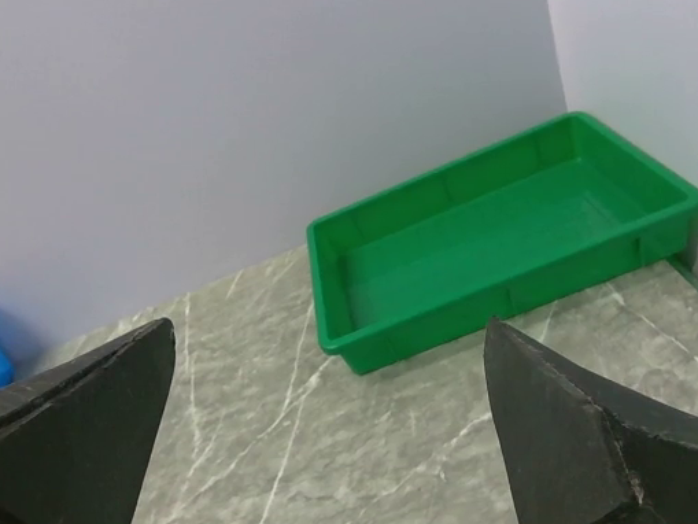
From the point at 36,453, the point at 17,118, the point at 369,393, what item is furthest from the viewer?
the point at 17,118

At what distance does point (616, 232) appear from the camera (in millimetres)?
480

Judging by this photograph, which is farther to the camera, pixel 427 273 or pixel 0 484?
pixel 427 273

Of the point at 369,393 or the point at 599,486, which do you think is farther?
the point at 369,393

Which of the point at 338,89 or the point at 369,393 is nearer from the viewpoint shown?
the point at 369,393

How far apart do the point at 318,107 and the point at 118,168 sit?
0.276m

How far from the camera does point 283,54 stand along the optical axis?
25.41 inches

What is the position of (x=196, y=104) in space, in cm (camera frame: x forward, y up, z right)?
(67.1, 19.6, -19.0)

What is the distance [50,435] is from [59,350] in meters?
0.864

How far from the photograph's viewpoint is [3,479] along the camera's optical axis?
76mm

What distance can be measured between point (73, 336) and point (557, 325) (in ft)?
2.400

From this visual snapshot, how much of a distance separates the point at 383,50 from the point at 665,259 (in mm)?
391

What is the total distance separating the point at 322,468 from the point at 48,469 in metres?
0.423

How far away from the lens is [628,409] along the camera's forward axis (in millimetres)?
86

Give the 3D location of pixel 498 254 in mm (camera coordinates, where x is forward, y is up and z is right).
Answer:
(608, 8, 168)

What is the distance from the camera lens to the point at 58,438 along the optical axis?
0.297 feet

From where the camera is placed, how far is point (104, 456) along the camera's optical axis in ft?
0.352

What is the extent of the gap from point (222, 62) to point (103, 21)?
0.137 m

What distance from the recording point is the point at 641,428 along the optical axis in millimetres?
77

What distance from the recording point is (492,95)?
0.697 m

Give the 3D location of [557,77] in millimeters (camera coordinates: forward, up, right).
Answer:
(690, 236, 267)

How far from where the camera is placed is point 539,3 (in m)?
0.639

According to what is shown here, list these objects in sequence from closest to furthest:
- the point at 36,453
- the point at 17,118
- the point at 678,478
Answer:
the point at 678,478 < the point at 36,453 < the point at 17,118
